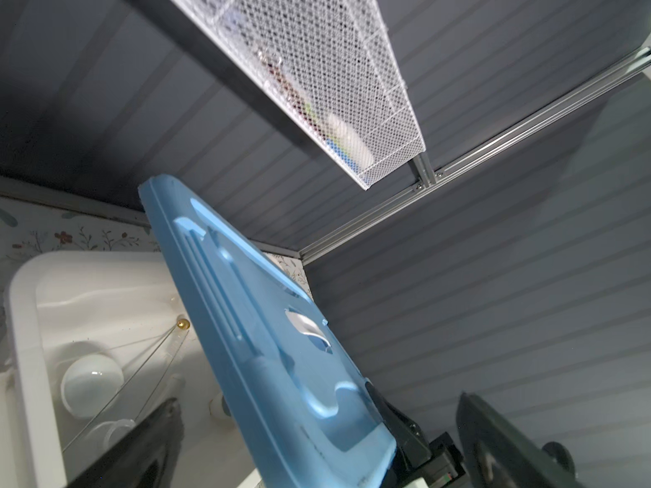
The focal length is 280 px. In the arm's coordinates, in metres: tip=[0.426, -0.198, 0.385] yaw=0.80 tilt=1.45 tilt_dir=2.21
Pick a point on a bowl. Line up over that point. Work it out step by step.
Bowl: at (91, 381)
Spot straight below the gripper: (263, 435)
Error right in the image ≈ 0.010 m, ignoring height (the point only appears left of the landing spot because of the viewpoint)
Error up in the image ≈ 0.130 m
Image right, in the arm's axes = (cos(yaw), sin(yaw)) = (cos(0.80), sin(0.80)) = (0.697, 0.717)
Image up, in the arm's axes = (-sin(yaw), cos(yaw)) = (-0.717, 0.697)
Move = error right · image right + error up · image up = 0.010 · (0.697, 0.717) + 0.130 · (-0.717, 0.697) = (-0.086, 0.098) m
New position = tip + move = (0.426, -0.198) + (-0.086, 0.098) = (0.340, -0.100) m
Distance to move = √((-0.086)² + 0.098²) = 0.130 m
Already lined up (within 0.02 m)? 0.130 ≥ 0.02, so no
